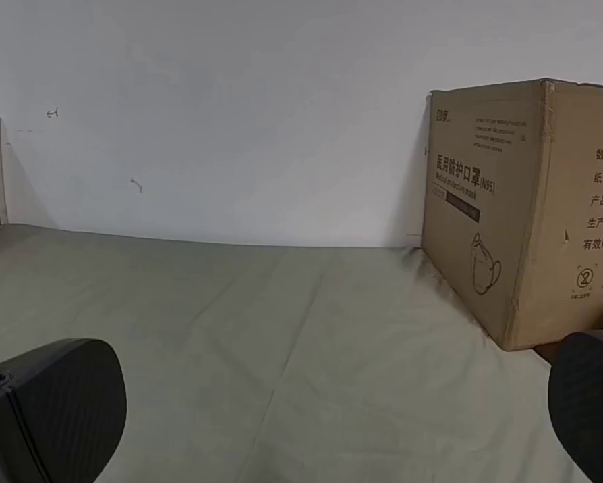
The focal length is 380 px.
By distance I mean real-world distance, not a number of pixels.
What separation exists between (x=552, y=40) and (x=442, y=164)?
664 millimetres

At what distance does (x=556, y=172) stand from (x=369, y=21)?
770mm

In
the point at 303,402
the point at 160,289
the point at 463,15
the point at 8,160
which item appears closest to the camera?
the point at 303,402

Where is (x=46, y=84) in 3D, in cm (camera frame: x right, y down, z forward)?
(-91.7, -48.7, 109.9)

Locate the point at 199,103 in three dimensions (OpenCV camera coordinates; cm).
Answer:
(-32.3, -41.4, 112.2)

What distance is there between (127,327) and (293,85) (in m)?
0.81

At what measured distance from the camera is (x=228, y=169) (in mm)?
1190

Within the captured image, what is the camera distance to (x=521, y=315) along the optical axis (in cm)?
65.7

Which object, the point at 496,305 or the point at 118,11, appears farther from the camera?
the point at 118,11

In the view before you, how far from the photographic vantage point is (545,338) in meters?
0.67

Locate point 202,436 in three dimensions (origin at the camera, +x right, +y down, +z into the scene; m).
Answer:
(-0.137, 0.273, 0.492)

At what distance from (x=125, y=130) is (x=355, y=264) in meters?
0.84

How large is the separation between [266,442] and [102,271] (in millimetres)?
684

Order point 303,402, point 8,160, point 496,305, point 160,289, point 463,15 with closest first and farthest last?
point 303,402
point 496,305
point 160,289
point 463,15
point 8,160

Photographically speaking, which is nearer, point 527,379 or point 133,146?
point 527,379

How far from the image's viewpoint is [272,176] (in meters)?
1.20

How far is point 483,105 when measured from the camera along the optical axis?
0.75m

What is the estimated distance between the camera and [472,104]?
0.81 m

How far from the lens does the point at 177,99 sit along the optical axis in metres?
1.12

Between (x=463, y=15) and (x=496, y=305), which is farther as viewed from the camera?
(x=463, y=15)

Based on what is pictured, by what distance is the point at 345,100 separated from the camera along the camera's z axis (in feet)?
3.67

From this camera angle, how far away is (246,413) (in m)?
0.55

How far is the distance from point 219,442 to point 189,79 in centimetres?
100.6
